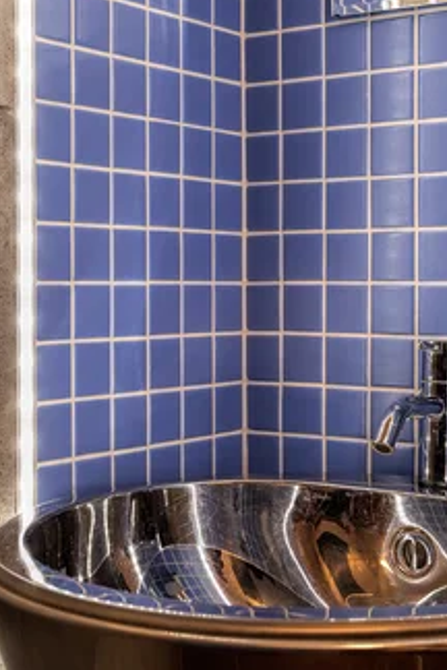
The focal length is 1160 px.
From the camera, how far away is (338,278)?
62.0 inches

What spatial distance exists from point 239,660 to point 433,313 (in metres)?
0.77

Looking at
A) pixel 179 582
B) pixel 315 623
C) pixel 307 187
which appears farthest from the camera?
pixel 307 187

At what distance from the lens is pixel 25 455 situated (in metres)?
1.33

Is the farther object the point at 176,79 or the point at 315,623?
the point at 176,79

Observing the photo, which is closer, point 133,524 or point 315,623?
point 315,623

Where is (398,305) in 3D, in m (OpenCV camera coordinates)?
(0.23, -0.04, 1.52)

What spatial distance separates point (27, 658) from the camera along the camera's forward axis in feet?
3.08

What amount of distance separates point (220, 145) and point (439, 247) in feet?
1.14

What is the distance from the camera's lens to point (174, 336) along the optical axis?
1.54 metres

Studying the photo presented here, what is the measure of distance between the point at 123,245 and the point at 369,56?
42cm

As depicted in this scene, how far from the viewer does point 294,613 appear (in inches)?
33.3

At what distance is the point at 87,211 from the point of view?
4.58 ft

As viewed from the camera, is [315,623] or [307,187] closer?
[315,623]

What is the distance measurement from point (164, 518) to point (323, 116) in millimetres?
586

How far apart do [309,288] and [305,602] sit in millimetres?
443

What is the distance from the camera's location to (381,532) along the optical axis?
4.57 feet

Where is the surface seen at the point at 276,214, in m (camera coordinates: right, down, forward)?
(0.07, -0.17, 1.63)

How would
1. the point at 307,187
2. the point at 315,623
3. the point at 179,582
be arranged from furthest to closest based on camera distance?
the point at 307,187 > the point at 179,582 > the point at 315,623

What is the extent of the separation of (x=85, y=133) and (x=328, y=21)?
15.8 inches

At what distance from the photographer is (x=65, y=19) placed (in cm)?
135

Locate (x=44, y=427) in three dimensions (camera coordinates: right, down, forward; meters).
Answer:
(-0.21, 0.11, 1.35)

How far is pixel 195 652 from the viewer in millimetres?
824
